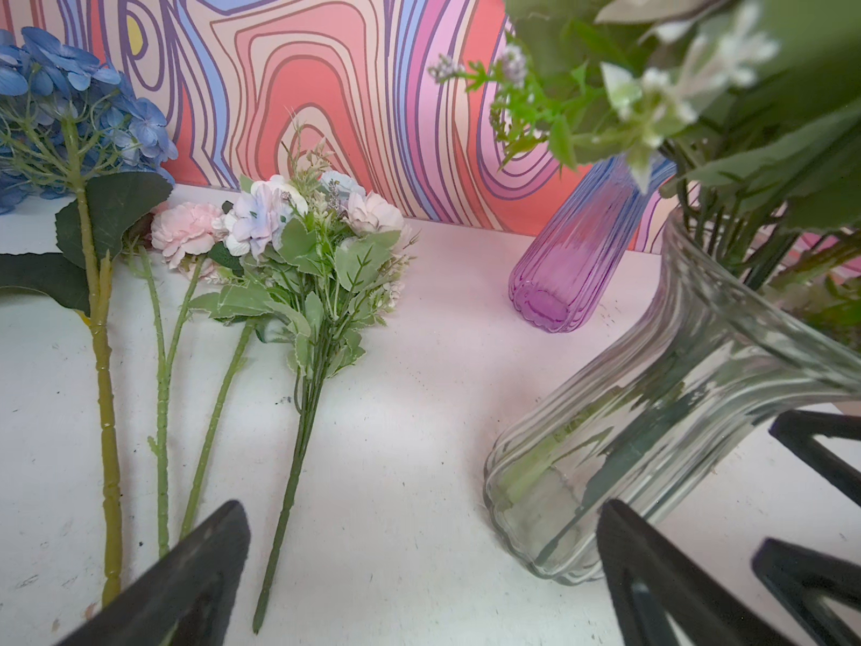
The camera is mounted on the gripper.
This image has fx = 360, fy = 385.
If a cover slid in from the right edge of the image, would the pink bloom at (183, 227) be hidden after or before the hydrangea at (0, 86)?
A: after B: before
B
With only rightward moves allowed in the camera's view, which of the purple-blue vase or the hydrangea should be moved to close the gap between them?
A: the hydrangea B: the purple-blue vase
A
Wiping the photo from its right edge toward its left edge, which gets reached sooner, the pink bloom or the purple-blue vase?
A: the purple-blue vase B: the pink bloom
A
After a quarter turn clockwise of the image, which of the hydrangea or the purple-blue vase lies closer to the left edge?
A: the hydrangea B: the purple-blue vase
B
